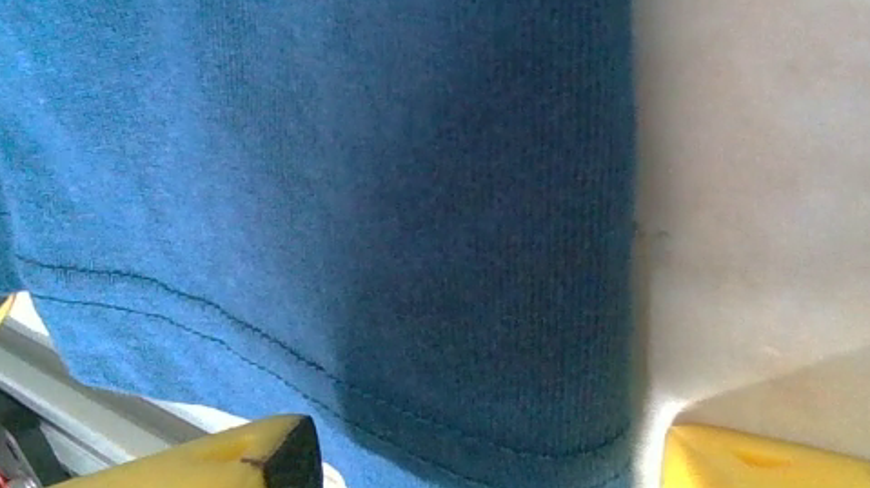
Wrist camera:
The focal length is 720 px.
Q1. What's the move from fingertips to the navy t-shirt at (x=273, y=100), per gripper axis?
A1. It's 2.6 cm to the left, 4.4 cm up and 1.1 cm forward.

